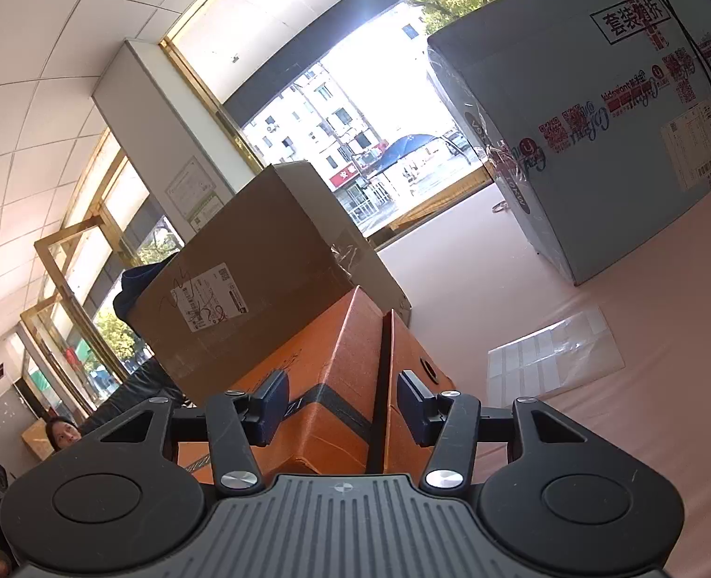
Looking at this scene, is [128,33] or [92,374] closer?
[128,33]

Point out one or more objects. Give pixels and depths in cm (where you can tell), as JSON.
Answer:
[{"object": "grey-blue printed carton", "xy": [609, 122], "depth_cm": 24.0}, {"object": "orange box", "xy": [347, 356]}, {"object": "clear plastic sheet", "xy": [557, 356]}]

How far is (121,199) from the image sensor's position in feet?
8.672

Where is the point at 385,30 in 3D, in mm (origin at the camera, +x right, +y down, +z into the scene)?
(340, -2686, 2898)

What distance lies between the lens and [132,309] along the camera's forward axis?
53.9 cm

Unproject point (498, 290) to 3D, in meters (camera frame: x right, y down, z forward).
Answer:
(0.183, 0.001, 0.423)

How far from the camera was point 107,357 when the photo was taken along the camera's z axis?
225.1 cm

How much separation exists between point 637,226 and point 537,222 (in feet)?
0.383

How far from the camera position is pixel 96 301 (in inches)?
126.19

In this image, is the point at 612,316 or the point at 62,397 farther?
the point at 62,397

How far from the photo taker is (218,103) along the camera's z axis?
201.6 cm

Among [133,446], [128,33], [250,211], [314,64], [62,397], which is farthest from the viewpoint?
[62,397]

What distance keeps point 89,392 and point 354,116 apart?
4457 mm

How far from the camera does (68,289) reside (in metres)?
2.133

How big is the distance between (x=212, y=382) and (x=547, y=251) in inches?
21.47

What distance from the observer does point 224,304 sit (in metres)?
0.477

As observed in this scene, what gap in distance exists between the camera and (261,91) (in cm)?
325.7

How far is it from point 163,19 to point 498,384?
2.633 meters
